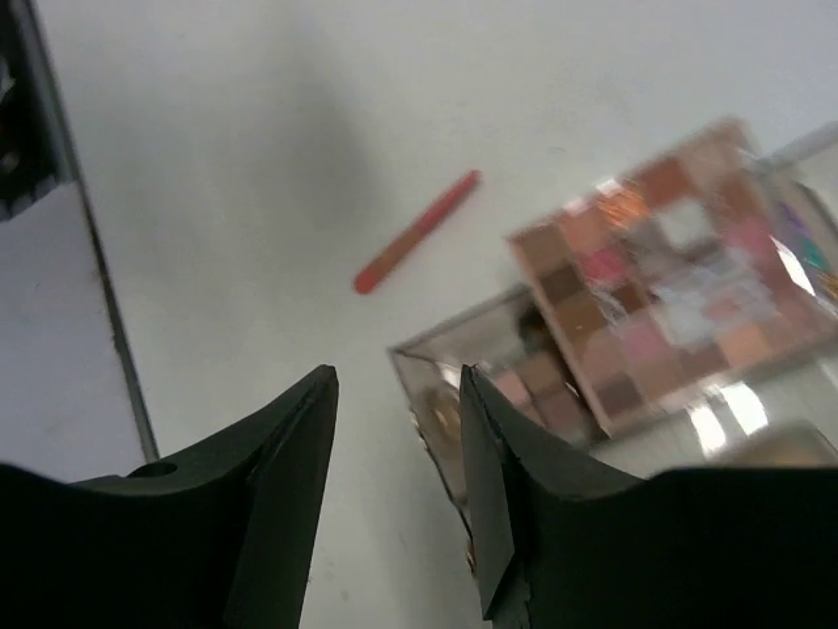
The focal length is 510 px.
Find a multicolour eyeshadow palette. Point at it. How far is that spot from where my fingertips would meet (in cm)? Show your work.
Where the fingertips would meet: pixel (397, 379), depth ≈ 14.9 cm
Multicolour eyeshadow palette: pixel (664, 288), depth ≈ 22.5 cm
Forward = object depth − fingertip depth = 22.5 − 14.9 = 7.6 cm
Right of the fingertips ≈ 11.4 cm
Down from the fingertips ≈ -3.1 cm
Total distance = √(forward² + right² + down²) = √(7.6² + 11.4² + (-3.1)²) = 14.0 cm
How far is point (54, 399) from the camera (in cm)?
40.9
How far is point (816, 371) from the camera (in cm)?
25.2
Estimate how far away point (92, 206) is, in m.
0.43
